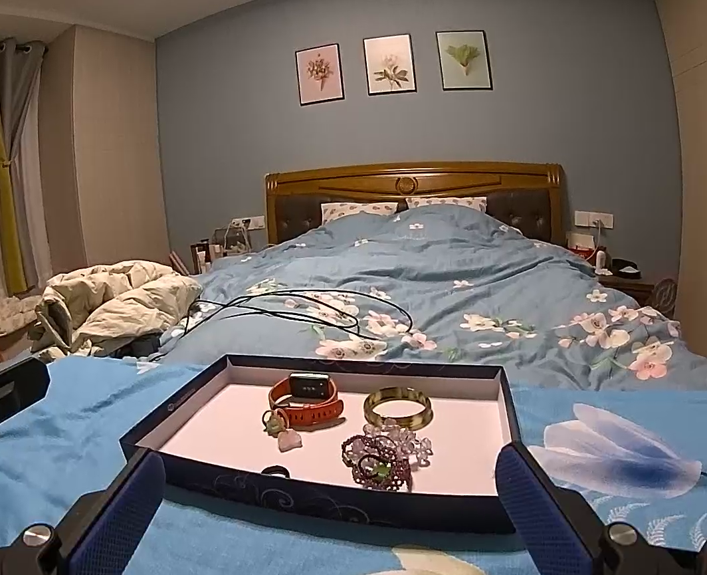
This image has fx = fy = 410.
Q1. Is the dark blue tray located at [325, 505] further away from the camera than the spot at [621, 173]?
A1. no

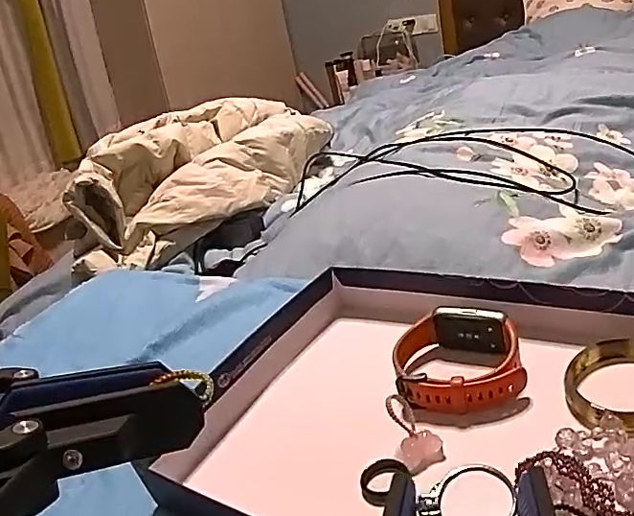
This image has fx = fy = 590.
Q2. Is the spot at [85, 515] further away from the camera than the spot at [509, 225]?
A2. no

